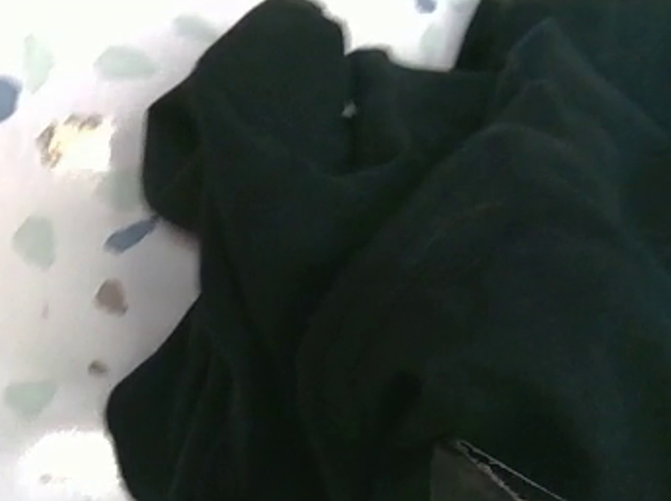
<question>The black cloth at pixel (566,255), left or right of the fingertips, and how much?</question>
<answer>2.8 inches to the right.</answer>
<question>What's the range from the camera to the black cloth?</question>
<answer>5.7 inches.</answer>
